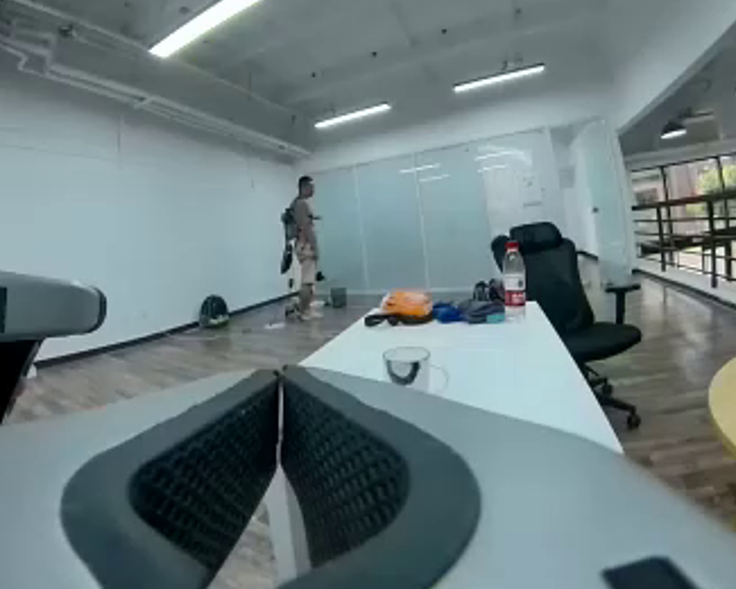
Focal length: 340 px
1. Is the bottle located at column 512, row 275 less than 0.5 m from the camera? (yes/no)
No
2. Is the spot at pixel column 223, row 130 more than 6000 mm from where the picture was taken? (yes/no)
No
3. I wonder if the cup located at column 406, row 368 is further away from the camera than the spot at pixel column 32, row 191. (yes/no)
No
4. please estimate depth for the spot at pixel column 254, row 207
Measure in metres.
Roughly 5.176 m
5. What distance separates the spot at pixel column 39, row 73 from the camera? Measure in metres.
Roughly 1.691 m
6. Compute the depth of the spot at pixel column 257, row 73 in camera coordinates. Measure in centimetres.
Roughly 422.8 cm
